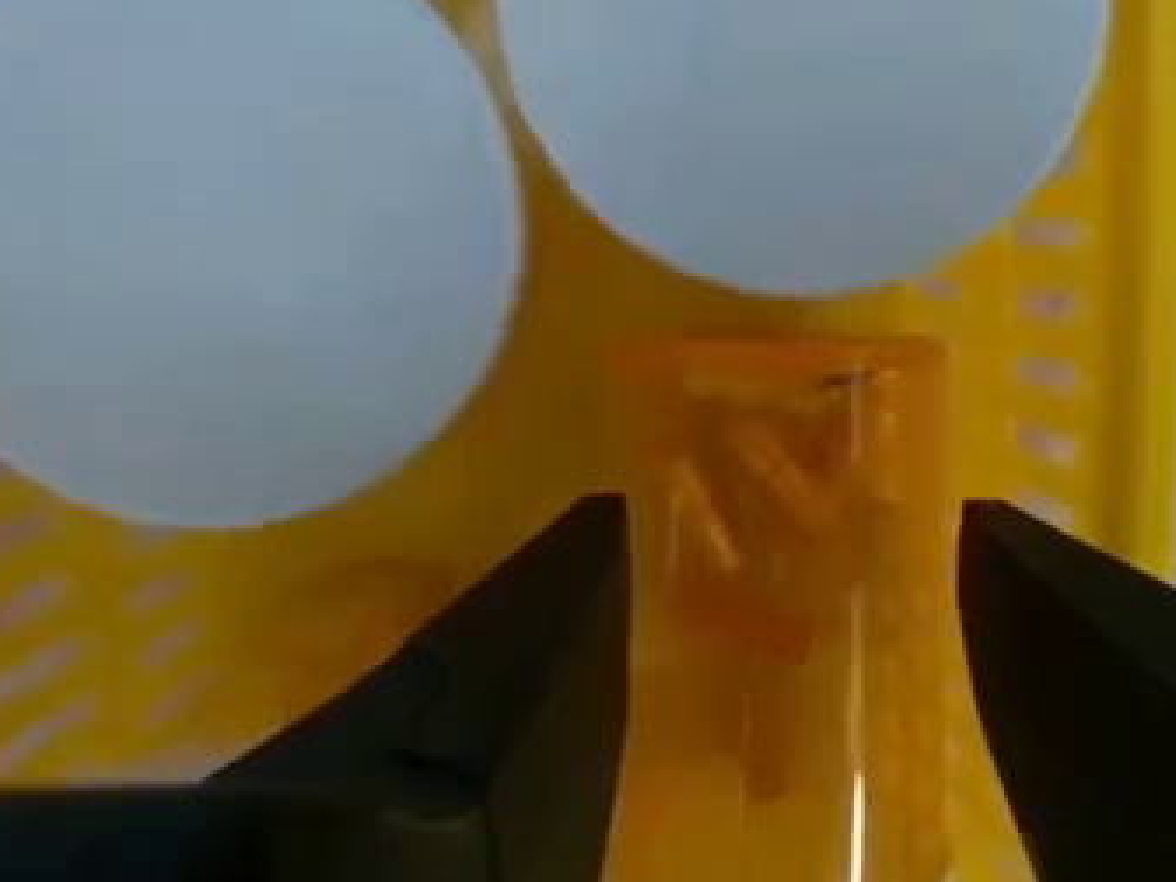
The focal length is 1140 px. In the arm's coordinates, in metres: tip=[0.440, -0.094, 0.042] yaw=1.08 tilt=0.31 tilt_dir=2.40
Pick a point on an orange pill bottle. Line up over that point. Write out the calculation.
Orange pill bottle: pixel (785, 631)
Going straight down, the gripper lands at: (812, 541)
Offset right in the picture ≈ -0.002 m
Offset up in the picture ≈ -0.008 m
Picture right, in the arm's axes = (cos(yaw), sin(yaw)) = (cos(1.08), sin(1.08)) = (0.471, 0.882)
Picture up, in the arm's axes = (-sin(yaw), cos(yaw)) = (-0.882, 0.471)
Move = offset right × picture right + offset up × picture up = -0.002 × (0.471, 0.882) + (-0.008) × (-0.882, 0.471) = (0.006, -0.006) m
Goal = tip + move = (0.440, -0.094) + (0.006, -0.006) = (0.446, -0.100) m
Length of the move = √(0.006² + (-0.006)²) = 0.008 m
Lined up before moving (within 0.02 m)? 0.008 < 0.02, so yes
